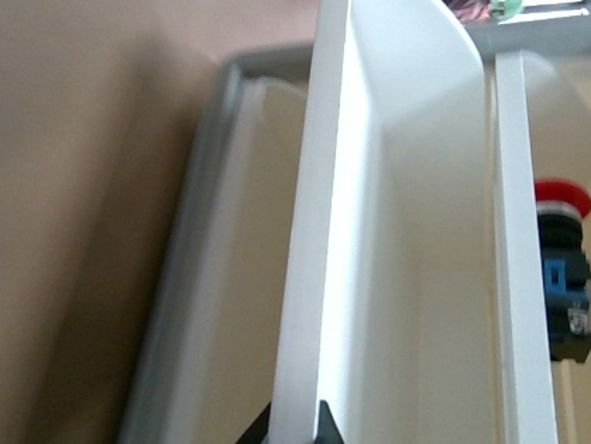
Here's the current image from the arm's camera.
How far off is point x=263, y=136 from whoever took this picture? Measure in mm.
Roughly 291 millimeters.
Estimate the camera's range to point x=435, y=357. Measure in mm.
Roughly 321 millimeters.
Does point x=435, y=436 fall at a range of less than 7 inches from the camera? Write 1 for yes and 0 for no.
0
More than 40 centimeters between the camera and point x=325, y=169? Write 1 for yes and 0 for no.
0
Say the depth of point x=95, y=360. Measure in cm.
Roughly 20.3 centimeters.
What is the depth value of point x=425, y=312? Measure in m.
Roughly 0.335 meters.
